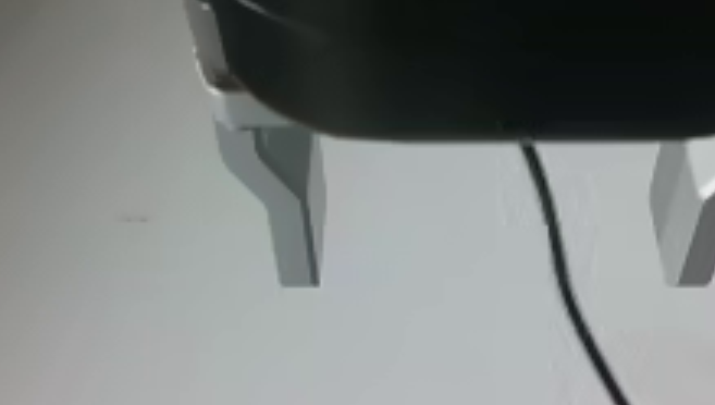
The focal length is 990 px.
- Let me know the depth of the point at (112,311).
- 1.29 m.
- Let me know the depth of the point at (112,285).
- 1.32 m.
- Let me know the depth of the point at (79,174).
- 1.47 m.
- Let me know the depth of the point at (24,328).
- 1.32 m.
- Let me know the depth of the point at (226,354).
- 1.20 m.
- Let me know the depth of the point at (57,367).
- 1.26 m.
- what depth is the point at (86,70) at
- 1.62 m.
